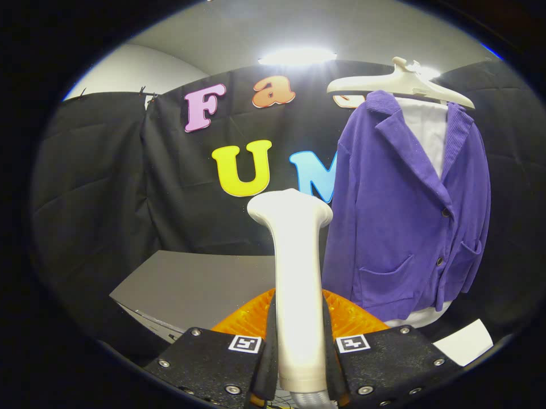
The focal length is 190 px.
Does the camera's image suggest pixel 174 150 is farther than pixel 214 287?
Yes

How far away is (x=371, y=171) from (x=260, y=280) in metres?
0.340

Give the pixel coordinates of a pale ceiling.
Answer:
(248, 28)

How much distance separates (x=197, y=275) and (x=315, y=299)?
0.404 meters

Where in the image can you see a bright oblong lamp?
[297, 55]

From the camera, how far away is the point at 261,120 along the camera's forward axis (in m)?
0.878

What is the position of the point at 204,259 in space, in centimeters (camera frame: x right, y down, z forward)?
(-19.9, 17.4, 48.5)

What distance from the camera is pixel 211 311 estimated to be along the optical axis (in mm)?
292

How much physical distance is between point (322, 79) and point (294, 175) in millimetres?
664

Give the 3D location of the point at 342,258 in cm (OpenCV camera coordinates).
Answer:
(14.2, 13.1, 35.5)

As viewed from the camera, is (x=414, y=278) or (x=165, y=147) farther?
(x=165, y=147)

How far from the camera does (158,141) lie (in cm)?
84.9

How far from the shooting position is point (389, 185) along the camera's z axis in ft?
0.914

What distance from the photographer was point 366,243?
31.3 cm

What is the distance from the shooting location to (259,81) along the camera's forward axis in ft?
2.695

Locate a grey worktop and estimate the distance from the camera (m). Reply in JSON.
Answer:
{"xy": [197, 284], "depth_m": 0.377}

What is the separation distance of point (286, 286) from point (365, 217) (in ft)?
0.838

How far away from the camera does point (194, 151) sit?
89.9 centimetres

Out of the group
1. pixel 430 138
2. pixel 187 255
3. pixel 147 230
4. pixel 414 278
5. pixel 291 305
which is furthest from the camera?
pixel 147 230

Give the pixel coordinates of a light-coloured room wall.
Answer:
(135, 68)

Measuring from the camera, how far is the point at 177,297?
0.329 meters
